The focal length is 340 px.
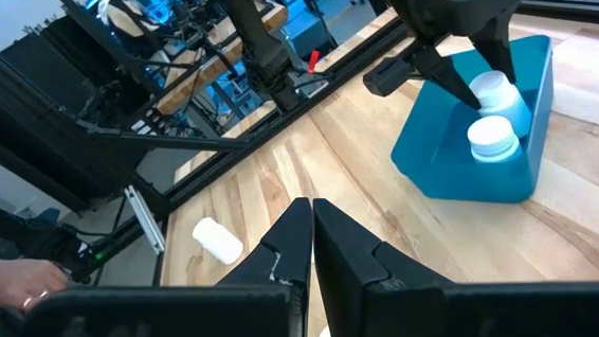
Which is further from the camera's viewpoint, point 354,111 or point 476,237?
point 354,111

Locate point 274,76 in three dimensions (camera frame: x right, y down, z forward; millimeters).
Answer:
(-48, -173, 645)

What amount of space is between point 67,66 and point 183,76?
2334mm

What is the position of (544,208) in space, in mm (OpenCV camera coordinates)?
(221, 36, 319)

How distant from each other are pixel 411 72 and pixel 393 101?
251 mm

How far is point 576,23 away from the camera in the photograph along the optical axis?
1.479ft

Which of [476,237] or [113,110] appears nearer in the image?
[476,237]

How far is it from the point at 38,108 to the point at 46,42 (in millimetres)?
3488

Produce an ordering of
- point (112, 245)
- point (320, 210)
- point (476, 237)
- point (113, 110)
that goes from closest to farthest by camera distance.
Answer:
point (320, 210) → point (476, 237) → point (112, 245) → point (113, 110)

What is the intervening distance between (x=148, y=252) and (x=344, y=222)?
707mm

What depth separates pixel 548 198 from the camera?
0.322 meters

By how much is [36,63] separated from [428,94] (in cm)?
389.7

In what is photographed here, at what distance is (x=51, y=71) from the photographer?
314.5 centimetres

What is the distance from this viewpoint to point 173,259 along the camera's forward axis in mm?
620

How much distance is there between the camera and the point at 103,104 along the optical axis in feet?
5.618

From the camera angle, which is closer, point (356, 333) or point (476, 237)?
point (356, 333)

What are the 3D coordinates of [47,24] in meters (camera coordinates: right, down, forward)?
(-2.576, -1.463, 3.322)

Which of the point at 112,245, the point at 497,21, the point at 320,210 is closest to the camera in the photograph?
the point at 320,210

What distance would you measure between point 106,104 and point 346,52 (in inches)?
57.58

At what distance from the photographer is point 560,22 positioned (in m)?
0.468

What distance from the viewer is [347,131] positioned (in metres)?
0.580

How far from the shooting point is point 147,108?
5.722 feet

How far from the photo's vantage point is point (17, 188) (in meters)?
3.387
